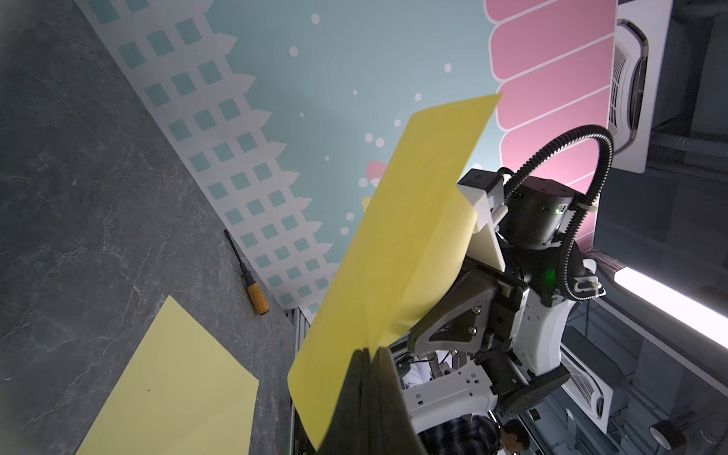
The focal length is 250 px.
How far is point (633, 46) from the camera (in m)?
1.45
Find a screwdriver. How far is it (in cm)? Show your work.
Position in the image: (256, 296)
Edges: (224, 230), (265, 313)
Size in pixels = √((265 − 224)² + (313 − 230)²) = 93 px
True size ≈ 16.1 cm
Distance from the camera = focal length × true size / size in pixels = 250 × 16.1 / 93 = 43.3 cm
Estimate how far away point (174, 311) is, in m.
0.29
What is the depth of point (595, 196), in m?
0.25
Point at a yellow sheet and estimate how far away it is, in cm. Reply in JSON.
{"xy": [180, 403], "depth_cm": 25.6}
